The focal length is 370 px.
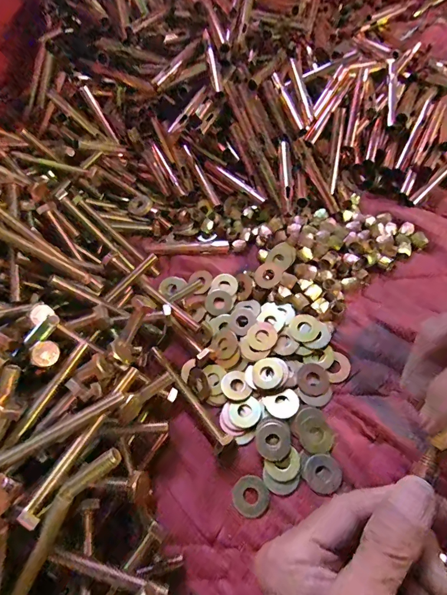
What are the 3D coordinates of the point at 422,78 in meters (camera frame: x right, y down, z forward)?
(0.223, -0.246, 0.410)

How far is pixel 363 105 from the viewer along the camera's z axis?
1.170 ft

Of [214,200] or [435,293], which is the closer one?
[435,293]

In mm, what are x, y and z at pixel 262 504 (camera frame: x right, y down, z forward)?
(26, 140, 247)

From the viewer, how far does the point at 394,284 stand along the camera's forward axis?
0.32 metres

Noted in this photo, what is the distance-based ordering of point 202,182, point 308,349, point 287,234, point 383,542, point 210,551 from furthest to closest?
point 202,182 > point 287,234 > point 308,349 > point 210,551 > point 383,542

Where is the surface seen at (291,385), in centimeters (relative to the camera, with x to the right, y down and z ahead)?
(5.2, 6.7, 28.0)

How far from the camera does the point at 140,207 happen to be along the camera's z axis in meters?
0.39

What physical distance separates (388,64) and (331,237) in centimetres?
22.4

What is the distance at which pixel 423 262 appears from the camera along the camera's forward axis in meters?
0.32

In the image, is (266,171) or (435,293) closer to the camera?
(435,293)

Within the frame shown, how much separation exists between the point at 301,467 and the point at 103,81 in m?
0.42

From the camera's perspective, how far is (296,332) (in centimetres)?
29.8

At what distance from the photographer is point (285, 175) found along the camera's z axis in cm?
35.6

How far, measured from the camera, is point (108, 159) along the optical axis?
38.3 centimetres

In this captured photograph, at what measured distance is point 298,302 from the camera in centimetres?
30.6

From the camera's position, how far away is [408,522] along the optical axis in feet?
0.55

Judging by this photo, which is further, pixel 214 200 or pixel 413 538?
pixel 214 200

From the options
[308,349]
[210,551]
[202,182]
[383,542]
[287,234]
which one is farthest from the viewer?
[202,182]

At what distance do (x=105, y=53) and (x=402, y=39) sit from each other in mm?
436

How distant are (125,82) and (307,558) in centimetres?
43.4

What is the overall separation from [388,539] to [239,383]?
146mm

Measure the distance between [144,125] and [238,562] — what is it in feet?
1.32
